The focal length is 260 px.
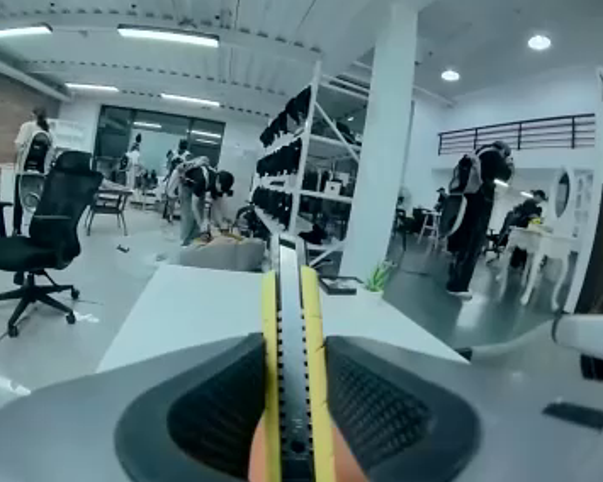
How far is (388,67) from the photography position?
5.366 feet

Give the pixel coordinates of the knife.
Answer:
(296, 404)

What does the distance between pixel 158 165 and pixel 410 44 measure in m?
4.702

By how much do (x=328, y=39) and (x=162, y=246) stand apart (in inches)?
127.41

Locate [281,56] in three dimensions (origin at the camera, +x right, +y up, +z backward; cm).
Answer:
(-26.5, 244.5, -289.8)

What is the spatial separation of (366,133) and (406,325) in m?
1.672

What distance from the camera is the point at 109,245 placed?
2.851 m

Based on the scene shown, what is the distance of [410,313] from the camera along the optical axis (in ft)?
6.942

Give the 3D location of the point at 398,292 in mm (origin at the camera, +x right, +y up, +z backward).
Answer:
(988, -542, -2552)

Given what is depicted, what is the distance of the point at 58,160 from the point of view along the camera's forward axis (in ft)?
4.627

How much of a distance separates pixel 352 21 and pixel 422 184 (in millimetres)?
3346

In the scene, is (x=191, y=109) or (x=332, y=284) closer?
(x=332, y=284)

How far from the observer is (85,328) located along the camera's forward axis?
4.439 ft

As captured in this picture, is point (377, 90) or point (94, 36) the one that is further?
point (94, 36)

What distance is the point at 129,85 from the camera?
150.30 inches

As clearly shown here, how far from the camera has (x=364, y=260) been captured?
194.3cm

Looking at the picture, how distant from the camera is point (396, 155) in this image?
5.835 ft

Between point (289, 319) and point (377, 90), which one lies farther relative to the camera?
point (377, 90)
